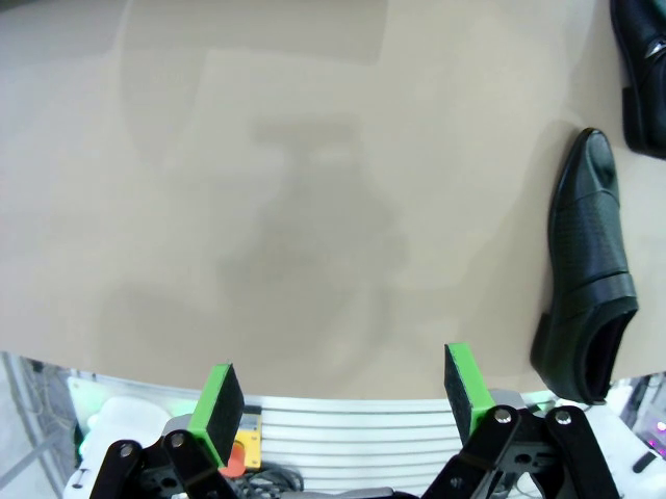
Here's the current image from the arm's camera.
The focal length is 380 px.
Input: What is the distance between the camera and point (x=322, y=20)? In m, please. Number only.
Output: 0.270
Input: Distance from point (x=119, y=472) to point (x=316, y=158)? In m, please. Number only.
Output: 0.266
Input: distance from camera to point (x=119, y=472)? In m, please. Number only.
Output: 0.077
Input: What is the depth value of point (x=52, y=15)? In m, please. Number only.
Output: 0.231
Input: What is the range offset of point (x=343, y=327) behind point (x=287, y=43)? In m, please. Number only.
Output: 0.070
Input: Please report the distance between the lens and point (x=316, y=158). In m, please. Number only.
Output: 0.301
